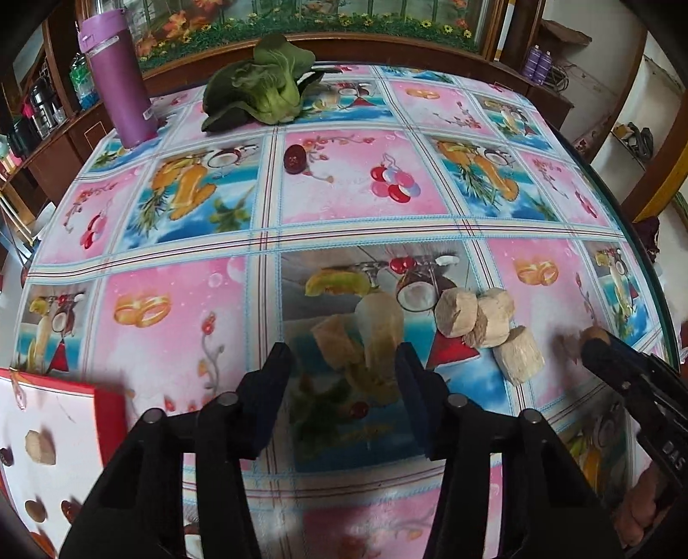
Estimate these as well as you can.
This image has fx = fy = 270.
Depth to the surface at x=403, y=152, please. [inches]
Somewhere near 8.7in.
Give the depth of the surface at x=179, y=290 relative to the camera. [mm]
145mm, roughly.
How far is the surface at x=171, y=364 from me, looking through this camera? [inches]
Roughly 4.9in.
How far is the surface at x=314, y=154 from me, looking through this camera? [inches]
It's 8.4in away.
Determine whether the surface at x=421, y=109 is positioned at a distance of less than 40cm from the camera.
Yes
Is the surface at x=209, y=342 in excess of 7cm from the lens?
Yes
